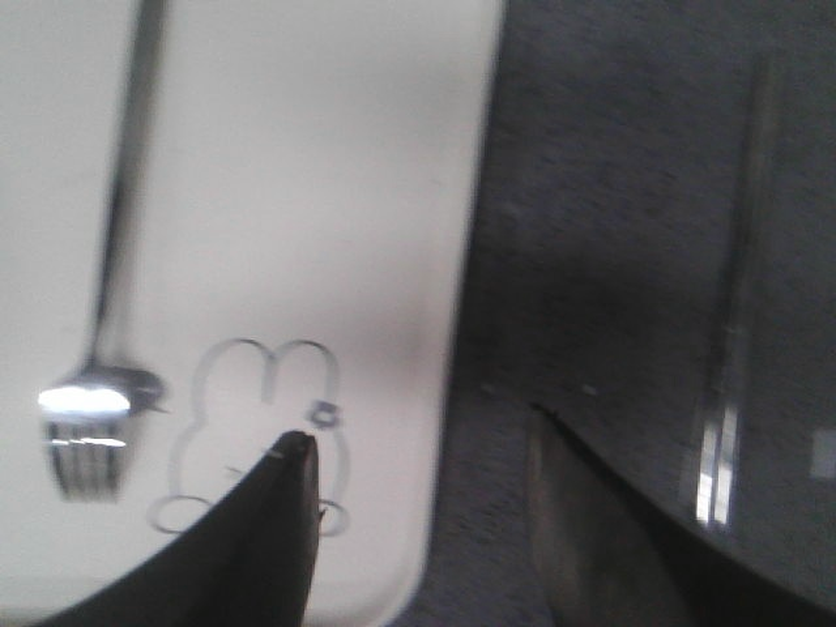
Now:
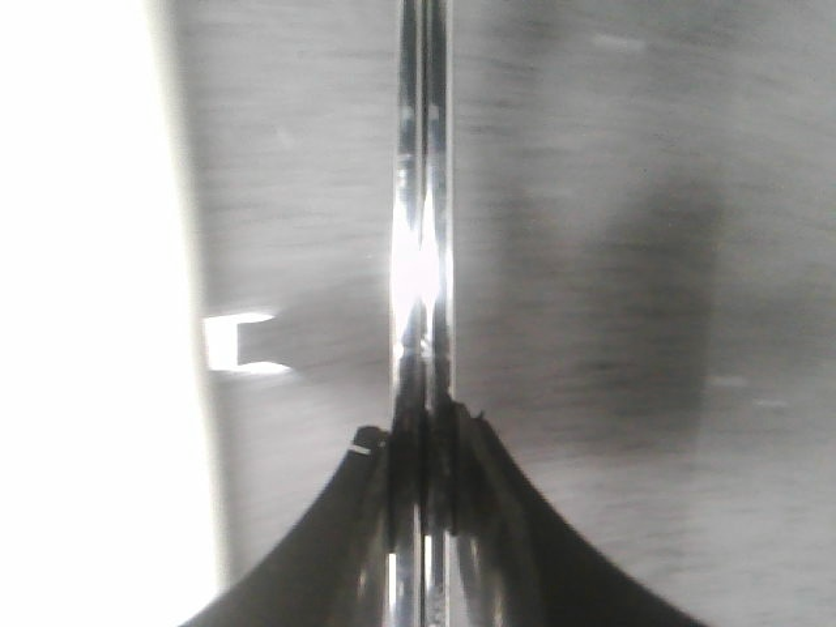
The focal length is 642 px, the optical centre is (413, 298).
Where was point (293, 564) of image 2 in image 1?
on the gripper
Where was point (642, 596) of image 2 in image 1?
on the gripper
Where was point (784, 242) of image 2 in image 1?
[799, 280]
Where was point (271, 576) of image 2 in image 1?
on the gripper
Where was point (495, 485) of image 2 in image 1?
on the gripper
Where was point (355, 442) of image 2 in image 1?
on the gripper
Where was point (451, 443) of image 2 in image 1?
on the gripper
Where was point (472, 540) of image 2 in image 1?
on the gripper
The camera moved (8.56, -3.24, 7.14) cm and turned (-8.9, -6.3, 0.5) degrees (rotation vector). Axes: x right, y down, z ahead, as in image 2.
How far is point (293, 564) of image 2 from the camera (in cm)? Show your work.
Same point in image 1: it moves with the camera, so can't triangulate
Depth ≈ 7.3 cm
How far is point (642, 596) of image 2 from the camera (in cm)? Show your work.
Same point in image 1: it moves with the camera, so can't triangulate
Depth ≈ 6.5 cm
